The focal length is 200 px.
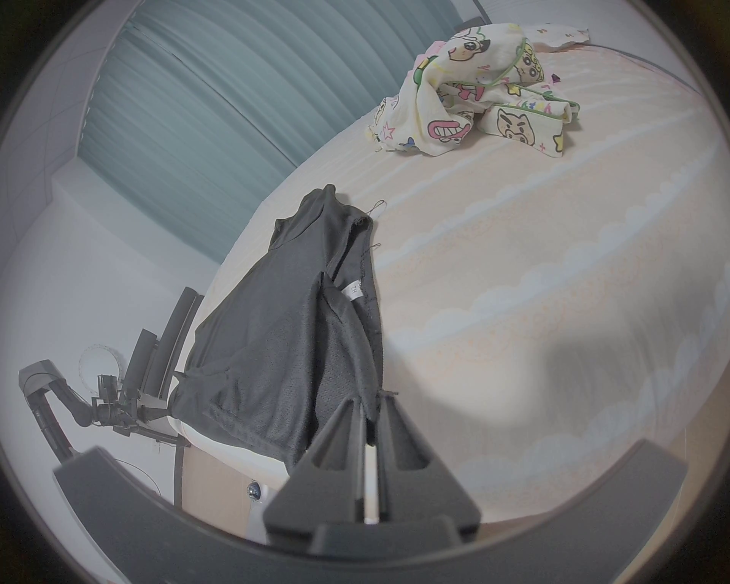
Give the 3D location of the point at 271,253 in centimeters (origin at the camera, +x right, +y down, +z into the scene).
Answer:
(-17.4, -7.2, 34.3)

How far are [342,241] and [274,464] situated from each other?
0.21m

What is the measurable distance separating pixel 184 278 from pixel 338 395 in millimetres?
2527

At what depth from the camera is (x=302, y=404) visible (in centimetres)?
11.1

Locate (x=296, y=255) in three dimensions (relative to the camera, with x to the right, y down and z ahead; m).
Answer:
(-0.095, -0.051, 0.262)

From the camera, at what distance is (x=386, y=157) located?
292mm

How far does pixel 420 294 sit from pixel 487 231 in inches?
2.53

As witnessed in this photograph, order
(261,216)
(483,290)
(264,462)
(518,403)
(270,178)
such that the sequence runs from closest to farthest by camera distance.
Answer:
(518,403)
(483,290)
(264,462)
(261,216)
(270,178)

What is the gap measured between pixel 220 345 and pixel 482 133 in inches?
19.97

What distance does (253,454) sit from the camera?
13.5 cm

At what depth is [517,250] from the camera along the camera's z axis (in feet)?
0.32

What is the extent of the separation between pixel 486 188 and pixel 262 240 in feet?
1.77

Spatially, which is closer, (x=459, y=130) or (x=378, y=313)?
(x=378, y=313)

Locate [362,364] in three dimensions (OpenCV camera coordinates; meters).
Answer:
(-0.001, 0.039, 0.102)

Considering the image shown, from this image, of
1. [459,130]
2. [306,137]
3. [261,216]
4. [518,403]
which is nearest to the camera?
[518,403]

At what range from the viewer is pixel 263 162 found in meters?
1.33

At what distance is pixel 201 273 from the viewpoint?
1.89m

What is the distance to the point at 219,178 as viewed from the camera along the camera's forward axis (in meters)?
1.38

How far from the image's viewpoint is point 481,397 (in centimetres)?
7.6

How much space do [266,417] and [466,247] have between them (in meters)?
0.19

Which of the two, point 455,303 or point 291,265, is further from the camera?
point 291,265

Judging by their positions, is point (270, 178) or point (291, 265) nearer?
point (291, 265)

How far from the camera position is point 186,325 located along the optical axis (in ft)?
4.94
